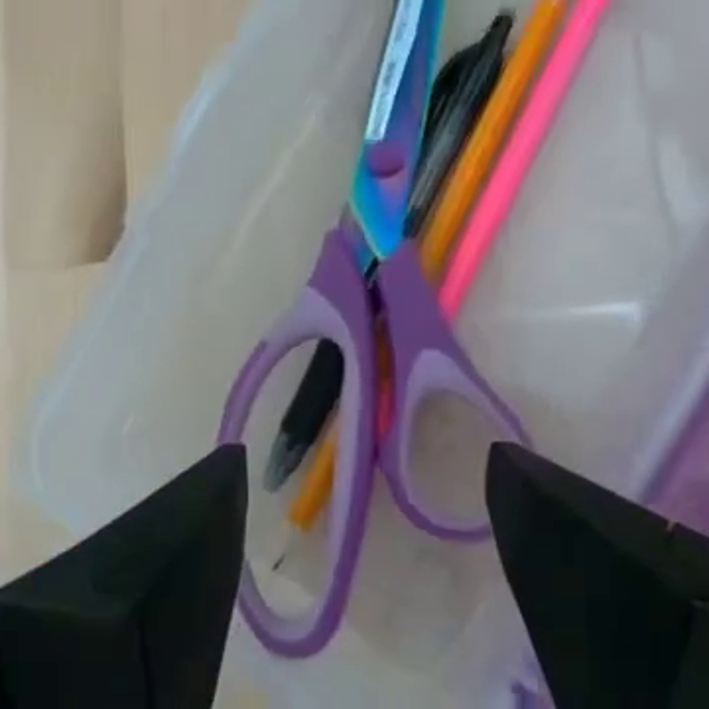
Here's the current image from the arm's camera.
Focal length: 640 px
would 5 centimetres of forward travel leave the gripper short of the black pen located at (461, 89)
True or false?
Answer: true
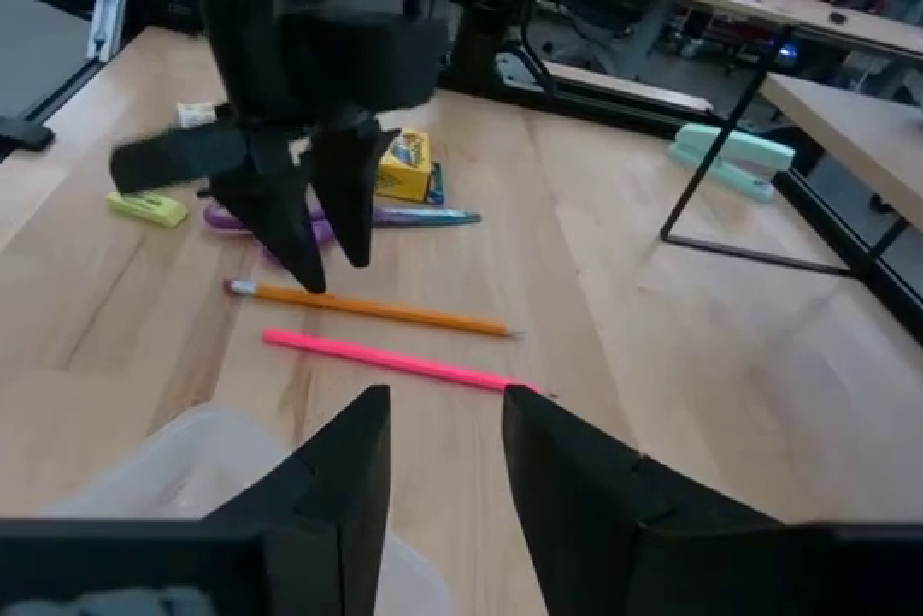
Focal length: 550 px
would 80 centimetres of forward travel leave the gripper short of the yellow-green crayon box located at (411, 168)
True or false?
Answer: false
